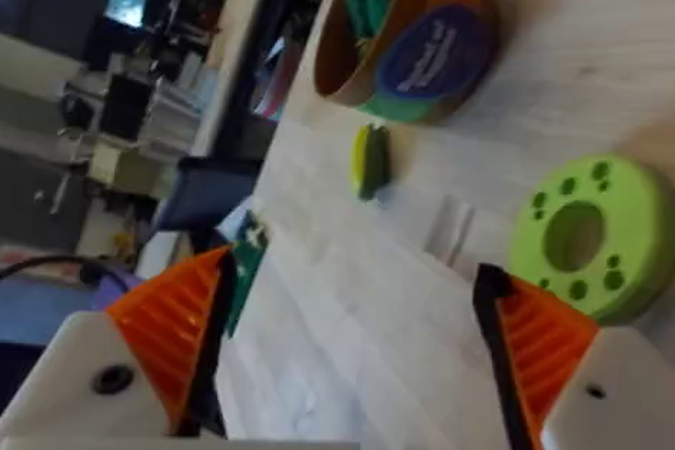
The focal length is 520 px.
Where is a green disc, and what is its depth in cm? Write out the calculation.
Pixel: (598, 229)
Edges: (532, 194), (673, 272)
Size in pixels = √((673 - 532)² + (272 - 194)²) = 161 px
Physical size ≈ 8.6 cm
Depth = focal length · physical size / size in pixels = 520 · 8.6 / 161 = 27.8 cm
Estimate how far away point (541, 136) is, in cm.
33.4
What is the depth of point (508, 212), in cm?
34.2
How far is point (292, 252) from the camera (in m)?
0.666
